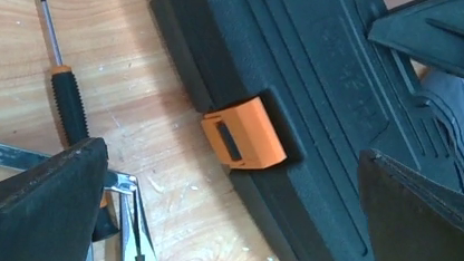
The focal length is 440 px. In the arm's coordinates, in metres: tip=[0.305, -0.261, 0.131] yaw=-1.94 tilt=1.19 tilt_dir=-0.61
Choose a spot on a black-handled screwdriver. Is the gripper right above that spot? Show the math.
Black-handled screwdriver: pixel (67, 98)
Spot straight below the gripper: (133, 172)
Gap right in the picture ~ -0.037 m
Gap up in the picture ~ 0.036 m
Picture right, in the arm's axes = (cos(yaw), sin(yaw)) = (cos(-1.94), sin(-1.94)) = (-0.361, -0.933)
Picture up, in the arm's axes = (-sin(yaw), cos(yaw)) = (0.933, -0.361)
Move = gap right * picture right + gap up * picture up = -0.037 * (-0.361, -0.933) + 0.036 * (0.933, -0.361) = (0.047, 0.022) m
New position = tip + move = (0.305, -0.261) + (0.047, 0.022) = (0.352, -0.239) m
Length of the move = sqrt(0.047**2 + 0.022**2) = 0.052 m
Lined up (within 0.02 m)? 0.052 >= 0.02, so no
